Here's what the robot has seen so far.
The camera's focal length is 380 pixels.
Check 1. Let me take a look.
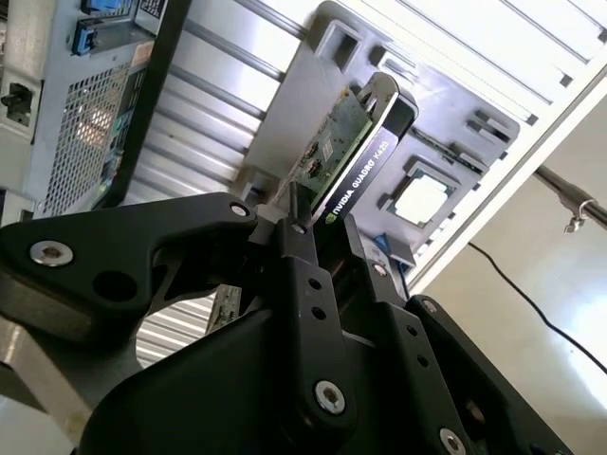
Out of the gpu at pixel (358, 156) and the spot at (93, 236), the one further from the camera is the gpu at pixel (358, 156).
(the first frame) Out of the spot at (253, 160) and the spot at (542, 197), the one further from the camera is the spot at (542, 197).
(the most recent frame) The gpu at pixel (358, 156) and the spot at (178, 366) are 3.7 inches apart.
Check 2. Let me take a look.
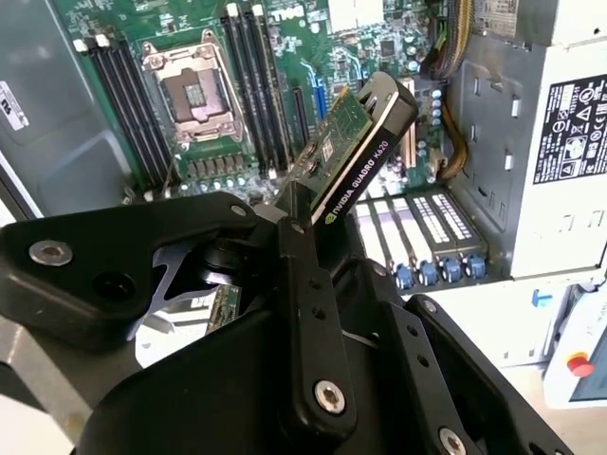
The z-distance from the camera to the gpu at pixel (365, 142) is 5.0 inches.
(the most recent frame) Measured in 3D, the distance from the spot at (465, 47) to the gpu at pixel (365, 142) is 7.4 inches.
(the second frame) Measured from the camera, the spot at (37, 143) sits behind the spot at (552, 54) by 2.5 inches.
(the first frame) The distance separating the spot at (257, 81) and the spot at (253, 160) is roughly 2.9 inches.
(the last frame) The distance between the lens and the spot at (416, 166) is 15.5 inches.
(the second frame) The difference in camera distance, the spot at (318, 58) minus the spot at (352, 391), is 10.7 inches.
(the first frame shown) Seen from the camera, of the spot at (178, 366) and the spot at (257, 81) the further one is the spot at (257, 81).
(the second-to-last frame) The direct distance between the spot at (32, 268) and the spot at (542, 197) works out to 64.4 inches.
